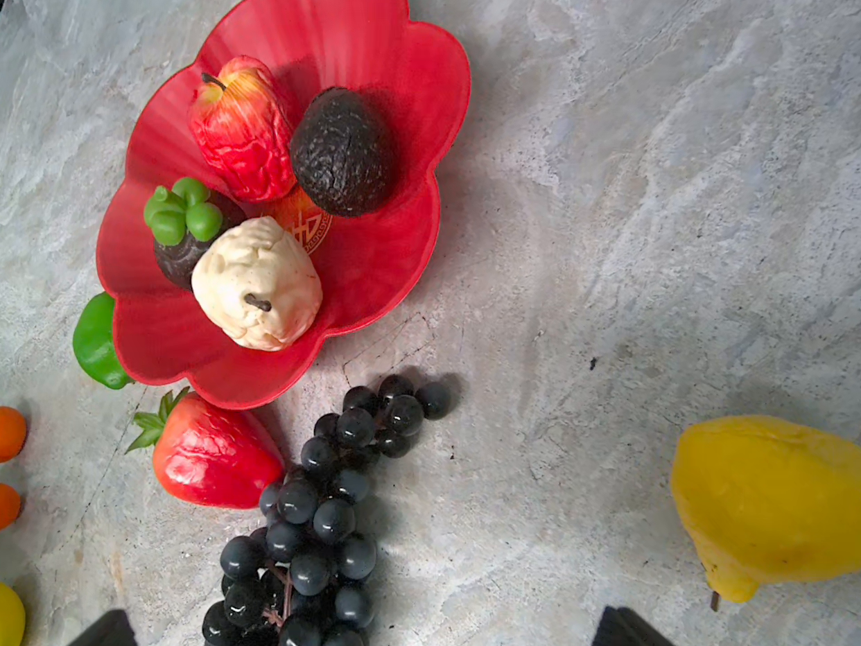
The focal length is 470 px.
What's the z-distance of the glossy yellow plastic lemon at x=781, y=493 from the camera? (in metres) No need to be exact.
0.13 m
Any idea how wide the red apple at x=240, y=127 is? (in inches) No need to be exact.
2 in
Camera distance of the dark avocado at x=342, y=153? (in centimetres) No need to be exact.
24 cm
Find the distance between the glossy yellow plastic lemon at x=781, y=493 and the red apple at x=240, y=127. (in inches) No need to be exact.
11 in
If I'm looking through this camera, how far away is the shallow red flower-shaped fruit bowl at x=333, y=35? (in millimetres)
288 mm
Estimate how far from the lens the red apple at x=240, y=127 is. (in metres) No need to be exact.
0.26 m
